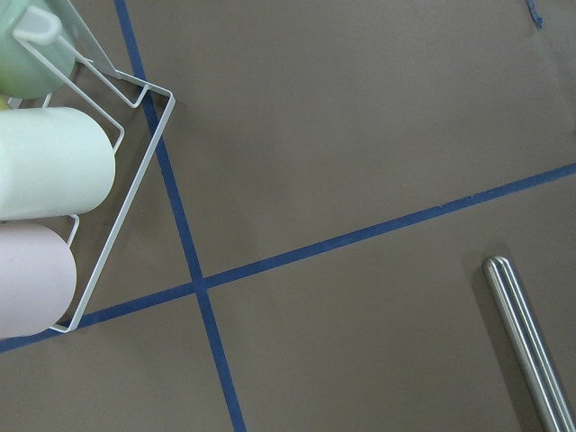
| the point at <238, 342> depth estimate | 37 cm |
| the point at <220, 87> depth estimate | 40 cm |
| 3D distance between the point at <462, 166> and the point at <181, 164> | 27 cm |
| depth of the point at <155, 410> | 35 cm |
